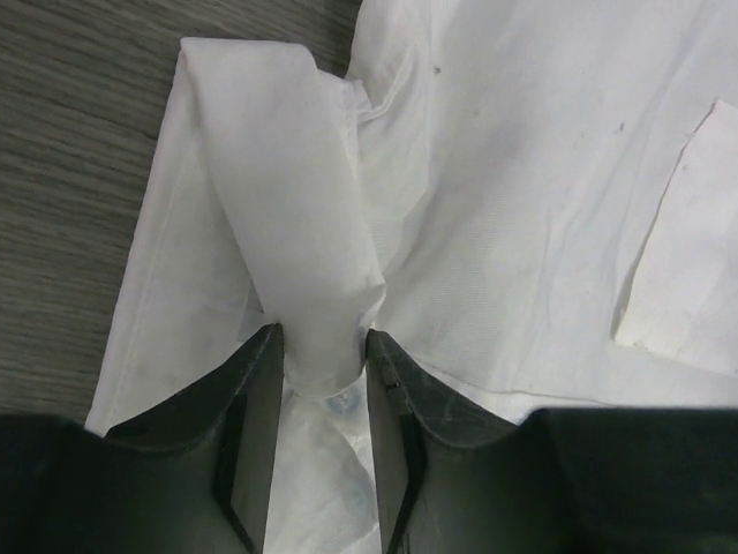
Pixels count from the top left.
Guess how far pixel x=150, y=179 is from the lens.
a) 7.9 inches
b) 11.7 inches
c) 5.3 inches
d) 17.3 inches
c)

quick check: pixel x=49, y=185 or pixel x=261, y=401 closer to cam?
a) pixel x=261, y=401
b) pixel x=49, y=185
a)

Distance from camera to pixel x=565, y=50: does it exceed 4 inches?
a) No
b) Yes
b)

